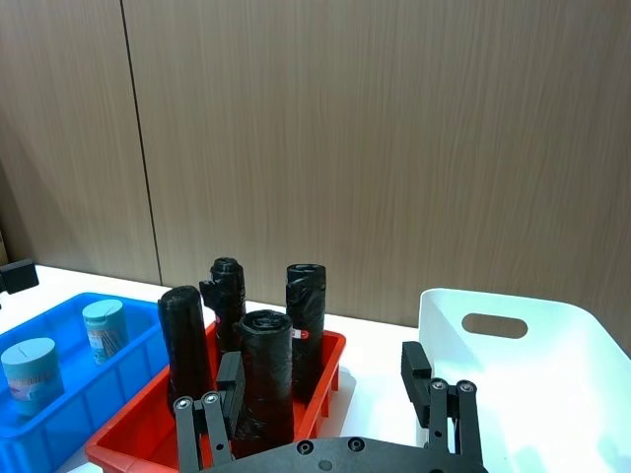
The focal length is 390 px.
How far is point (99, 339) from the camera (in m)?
0.499
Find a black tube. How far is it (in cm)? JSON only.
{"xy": [180, 304], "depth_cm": 36.9}
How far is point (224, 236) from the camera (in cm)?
68.0
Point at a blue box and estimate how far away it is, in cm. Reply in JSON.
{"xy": [35, 445], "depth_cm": 34.8}
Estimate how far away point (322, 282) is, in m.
0.439
